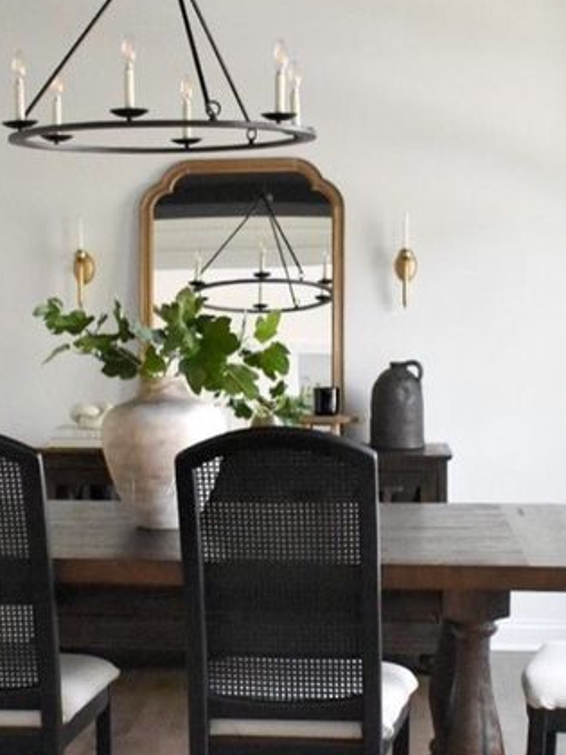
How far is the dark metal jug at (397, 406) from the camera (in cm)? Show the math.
Edge pixels: (396, 360), (399, 452)
Physical size: about 32.0 cm
Size in pixels = sqrt((399 - 396)^2 + (452 - 360)^2) = 92 px
Focal length: about 1550 px
Depth = focal length * physical size / size in pixels = 1550 * 32.0 / 92 = 539.1 cm
